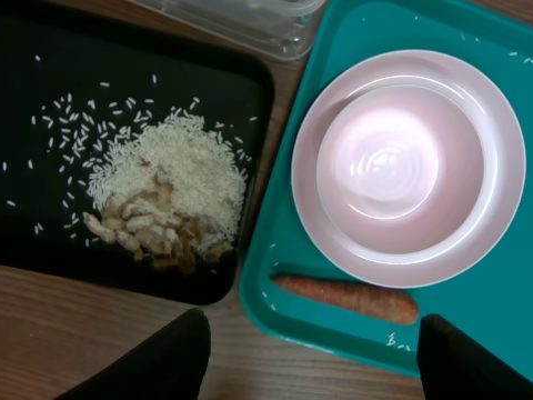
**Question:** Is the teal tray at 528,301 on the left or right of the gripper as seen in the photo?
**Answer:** right

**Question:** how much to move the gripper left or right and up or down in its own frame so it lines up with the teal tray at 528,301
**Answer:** right: 0.195 meters / down: 0.155 meters

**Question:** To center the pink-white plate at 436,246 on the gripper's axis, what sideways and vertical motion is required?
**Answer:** right: 0.102 meters / down: 0.095 meters

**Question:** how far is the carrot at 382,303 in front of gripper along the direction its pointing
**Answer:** 0.156 meters

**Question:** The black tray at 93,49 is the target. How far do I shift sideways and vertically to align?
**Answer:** left: 0.170 meters / up: 0.056 meters

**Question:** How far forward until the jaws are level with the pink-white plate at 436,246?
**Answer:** 0.184 meters

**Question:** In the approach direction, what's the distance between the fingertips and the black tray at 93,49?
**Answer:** 0.226 meters

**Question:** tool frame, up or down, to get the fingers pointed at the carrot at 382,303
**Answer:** down

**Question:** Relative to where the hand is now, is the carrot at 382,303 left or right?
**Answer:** right

